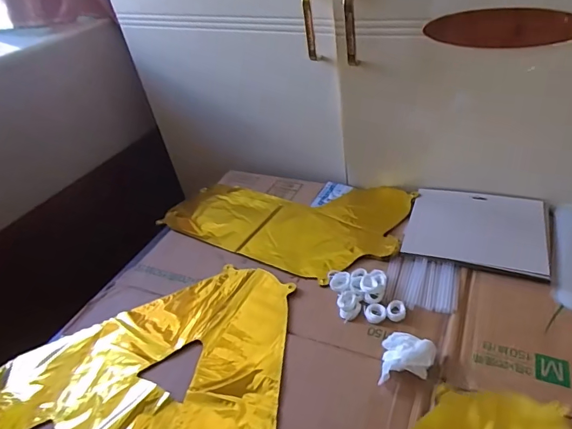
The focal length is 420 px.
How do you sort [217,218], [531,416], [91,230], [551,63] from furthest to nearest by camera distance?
1. [91,230]
2. [217,218]
3. [551,63]
4. [531,416]

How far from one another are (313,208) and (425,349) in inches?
12.85

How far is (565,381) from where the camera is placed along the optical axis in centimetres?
42.2

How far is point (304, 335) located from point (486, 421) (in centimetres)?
21.9

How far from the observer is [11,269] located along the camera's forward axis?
93.7cm

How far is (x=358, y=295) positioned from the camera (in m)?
0.550

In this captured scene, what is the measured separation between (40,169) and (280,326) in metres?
0.775

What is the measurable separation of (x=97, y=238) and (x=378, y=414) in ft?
2.754

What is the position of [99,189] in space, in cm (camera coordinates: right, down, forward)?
(-42.9, -6.0, 103.6)

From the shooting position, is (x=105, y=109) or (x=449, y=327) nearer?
(x=449, y=327)

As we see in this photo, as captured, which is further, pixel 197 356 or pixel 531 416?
pixel 197 356

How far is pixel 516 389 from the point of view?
0.428m

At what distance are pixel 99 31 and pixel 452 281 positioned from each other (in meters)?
1.003

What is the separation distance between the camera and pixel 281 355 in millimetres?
507

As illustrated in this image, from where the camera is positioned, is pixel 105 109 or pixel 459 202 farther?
pixel 105 109

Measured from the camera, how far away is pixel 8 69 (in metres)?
0.860

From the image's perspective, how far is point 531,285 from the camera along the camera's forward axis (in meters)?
0.526

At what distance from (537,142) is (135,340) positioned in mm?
653

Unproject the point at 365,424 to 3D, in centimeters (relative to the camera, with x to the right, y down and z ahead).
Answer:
(8.4, 21.5, 43.3)

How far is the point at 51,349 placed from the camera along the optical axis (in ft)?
1.910

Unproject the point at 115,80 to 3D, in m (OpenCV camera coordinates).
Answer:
(-0.451, -0.361, 1.177)

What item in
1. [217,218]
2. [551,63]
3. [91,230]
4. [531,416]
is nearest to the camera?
[531,416]

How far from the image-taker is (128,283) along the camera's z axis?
65.8cm
